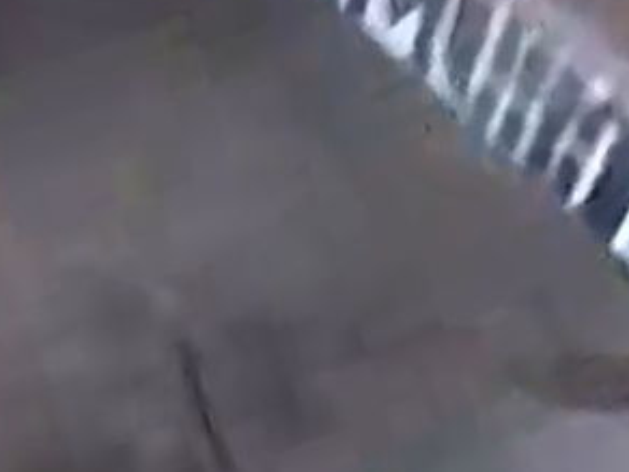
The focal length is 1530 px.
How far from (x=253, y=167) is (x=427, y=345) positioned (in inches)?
13.54

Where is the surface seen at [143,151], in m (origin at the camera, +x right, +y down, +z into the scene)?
(-0.239, -0.118, 2.140)

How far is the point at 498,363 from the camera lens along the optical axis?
1.949 meters

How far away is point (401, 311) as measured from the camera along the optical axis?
200.2 cm

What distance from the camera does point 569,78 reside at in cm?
181.0

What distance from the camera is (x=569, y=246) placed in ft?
6.216

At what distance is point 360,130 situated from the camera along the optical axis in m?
2.020

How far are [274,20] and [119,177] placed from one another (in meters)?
0.309

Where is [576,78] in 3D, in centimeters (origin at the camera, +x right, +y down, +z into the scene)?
(28.8, -17.5, 180.8)

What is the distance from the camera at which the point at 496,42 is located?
1875mm

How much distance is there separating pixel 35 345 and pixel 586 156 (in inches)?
26.27

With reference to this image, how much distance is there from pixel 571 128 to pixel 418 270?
0.286m

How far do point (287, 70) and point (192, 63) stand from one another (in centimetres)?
13.6

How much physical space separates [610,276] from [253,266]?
47.9 centimetres

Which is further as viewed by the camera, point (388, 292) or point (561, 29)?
point (388, 292)

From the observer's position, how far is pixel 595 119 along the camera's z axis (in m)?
1.799

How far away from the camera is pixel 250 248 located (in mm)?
2092

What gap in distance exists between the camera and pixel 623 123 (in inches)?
70.09

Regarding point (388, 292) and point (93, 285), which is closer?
point (93, 285)

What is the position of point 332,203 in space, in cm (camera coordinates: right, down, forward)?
(2.2, -4.2, 205.4)
